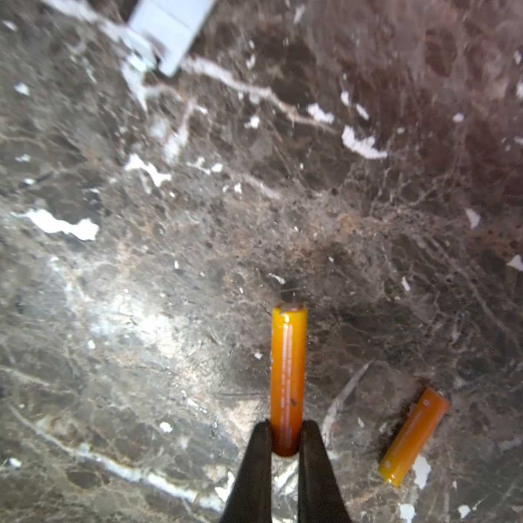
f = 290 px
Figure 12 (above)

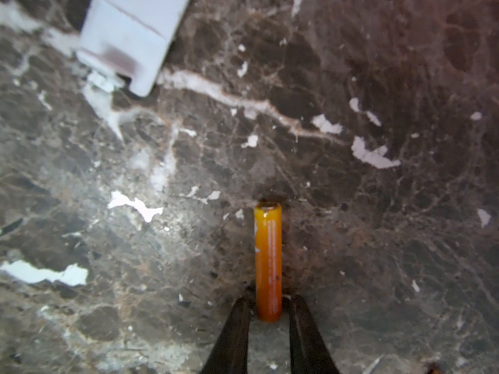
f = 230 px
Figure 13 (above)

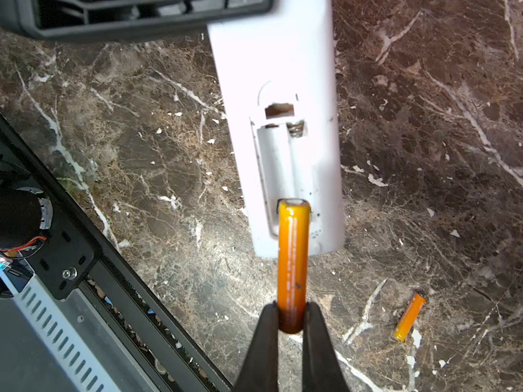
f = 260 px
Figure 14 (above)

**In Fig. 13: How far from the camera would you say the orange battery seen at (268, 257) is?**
8.4 cm

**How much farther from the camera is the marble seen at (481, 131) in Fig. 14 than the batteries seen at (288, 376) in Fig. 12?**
17.3 cm

